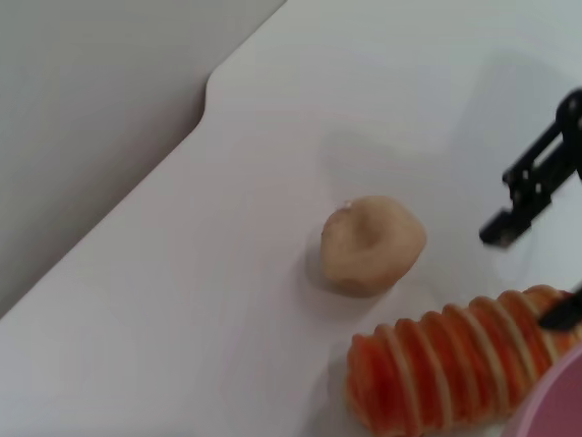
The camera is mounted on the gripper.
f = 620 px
### How wide does the small round beige bun measure?
0.058 m.

### Camera distance of the small round beige bun?
0.339 m.

